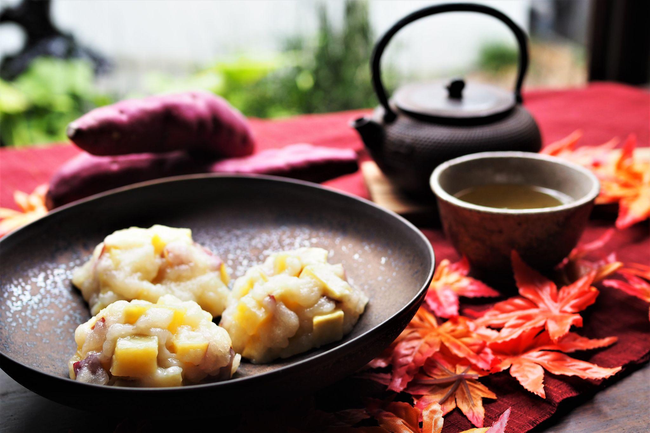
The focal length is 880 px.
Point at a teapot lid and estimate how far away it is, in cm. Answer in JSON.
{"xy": [452, 100], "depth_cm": 58.3}
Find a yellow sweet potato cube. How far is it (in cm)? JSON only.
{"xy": [135, 356], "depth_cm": 38.6}
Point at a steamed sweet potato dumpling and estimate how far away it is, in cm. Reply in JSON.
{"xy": [151, 345], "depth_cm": 39.0}
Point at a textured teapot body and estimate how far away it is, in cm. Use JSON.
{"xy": [439, 143], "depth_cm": 55.6}
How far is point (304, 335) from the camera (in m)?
0.42
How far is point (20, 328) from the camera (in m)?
0.43
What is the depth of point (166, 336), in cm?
39.8
